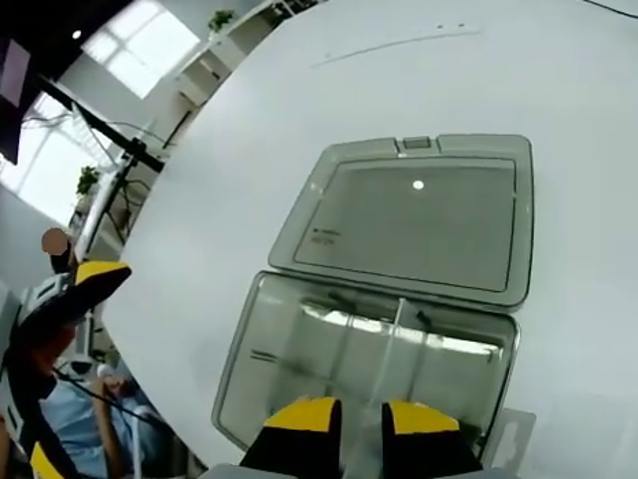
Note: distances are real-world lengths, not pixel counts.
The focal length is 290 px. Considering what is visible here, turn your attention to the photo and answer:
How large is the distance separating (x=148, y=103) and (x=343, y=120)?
17.069ft

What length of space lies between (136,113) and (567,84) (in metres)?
5.354

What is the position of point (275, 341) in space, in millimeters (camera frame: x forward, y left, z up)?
(202, 34, -73)

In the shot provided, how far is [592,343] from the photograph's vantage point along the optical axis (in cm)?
9.6

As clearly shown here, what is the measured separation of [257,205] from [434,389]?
0.841 feet

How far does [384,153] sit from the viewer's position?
20.9 cm

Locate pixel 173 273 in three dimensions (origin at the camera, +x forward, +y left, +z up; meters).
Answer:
(0.377, 0.209, -0.043)

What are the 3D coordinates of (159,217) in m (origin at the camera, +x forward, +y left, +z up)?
(0.522, 0.321, 0.051)

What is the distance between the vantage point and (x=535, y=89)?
18.7cm

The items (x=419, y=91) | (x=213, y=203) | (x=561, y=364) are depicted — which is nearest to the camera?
(x=561, y=364)

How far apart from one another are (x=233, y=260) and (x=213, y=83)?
16.210 ft

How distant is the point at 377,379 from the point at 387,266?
0.069 metres

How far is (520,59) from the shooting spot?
0.213m

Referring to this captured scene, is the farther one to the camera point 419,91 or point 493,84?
point 419,91

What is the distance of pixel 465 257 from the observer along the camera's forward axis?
140 mm

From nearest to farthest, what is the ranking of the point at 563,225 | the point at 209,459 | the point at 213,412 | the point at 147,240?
the point at 563,225 → the point at 213,412 → the point at 209,459 → the point at 147,240

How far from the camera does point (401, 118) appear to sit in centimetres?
25.8

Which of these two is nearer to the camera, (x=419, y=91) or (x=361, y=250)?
(x=361, y=250)

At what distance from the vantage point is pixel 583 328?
103 millimetres

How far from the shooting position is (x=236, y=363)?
0.176 m

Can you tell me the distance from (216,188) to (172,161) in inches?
14.53

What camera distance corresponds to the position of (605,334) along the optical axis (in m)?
0.093

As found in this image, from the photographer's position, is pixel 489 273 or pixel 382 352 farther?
pixel 382 352
